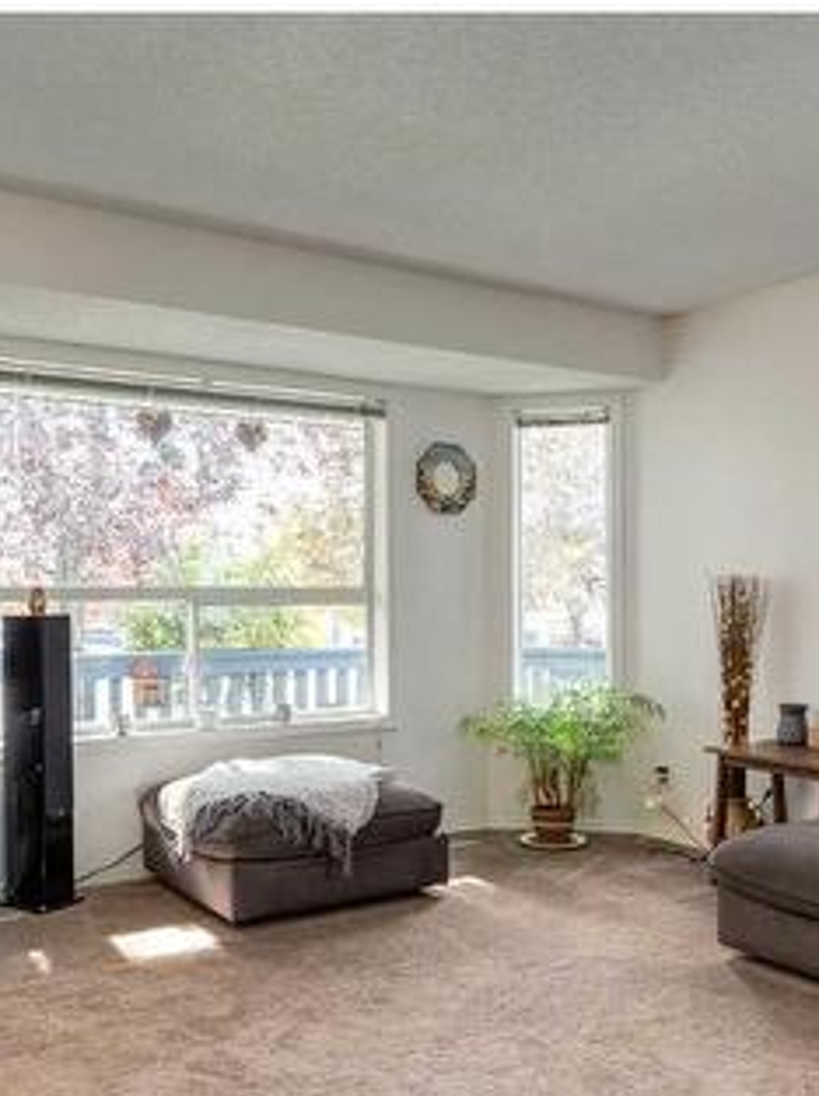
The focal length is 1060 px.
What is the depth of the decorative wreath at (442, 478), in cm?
496.5
